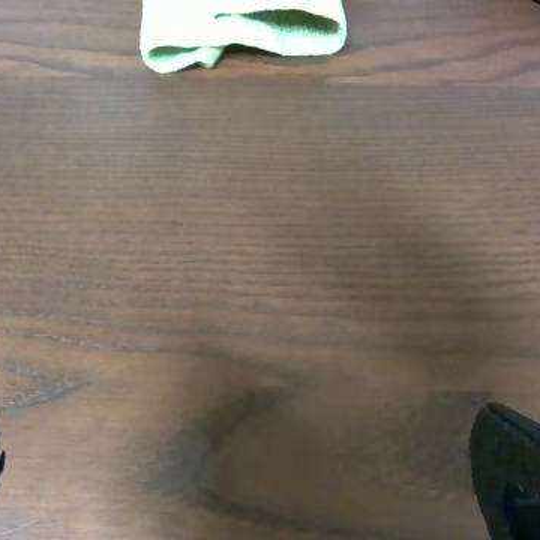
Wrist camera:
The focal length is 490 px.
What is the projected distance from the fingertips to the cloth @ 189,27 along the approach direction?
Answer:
23.5 centimetres
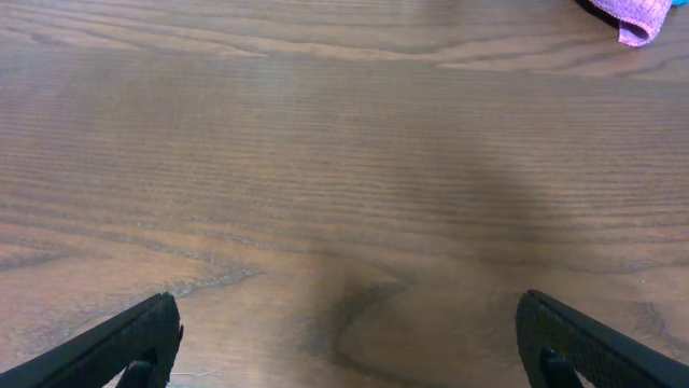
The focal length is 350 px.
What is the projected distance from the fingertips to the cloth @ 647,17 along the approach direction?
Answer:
24.7 centimetres
